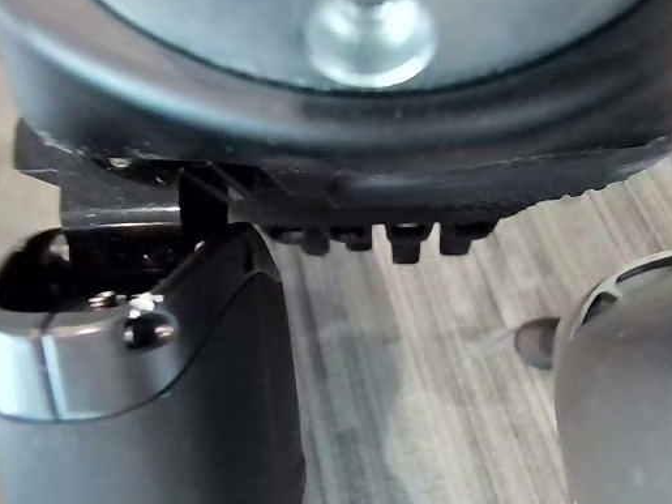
The photo places the surface at (292, 441) at a depth of 77mm.
The distance between the lens and the surface at (565, 246) is 562mm.
The 3D distance between the surface at (292, 441) and the surface at (516, 55) comes to 75mm.
From where the picture was taken, the surface at (426, 499) is about 541mm away.
From where the picture was taken, the surface at (516, 55) is about 52mm away.
In this photo, of the surface at (636, 150) and the surface at (521, 445), the one closer to the camera is the surface at (636, 150).
The surface at (377, 302) lies at roughly 614mm from the camera.
